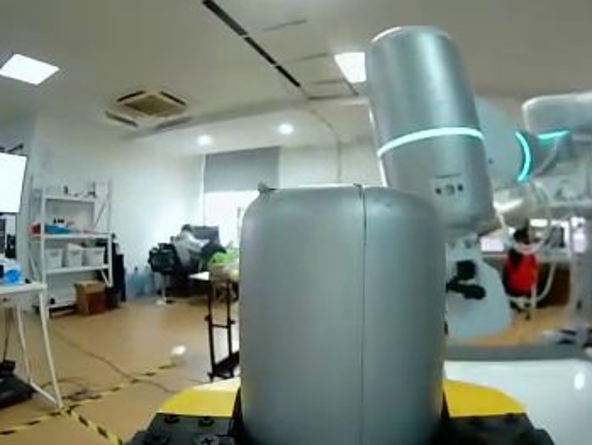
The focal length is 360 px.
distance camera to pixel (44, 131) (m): 3.68
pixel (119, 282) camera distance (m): 4.70
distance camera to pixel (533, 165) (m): 0.56
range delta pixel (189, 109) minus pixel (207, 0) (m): 2.25
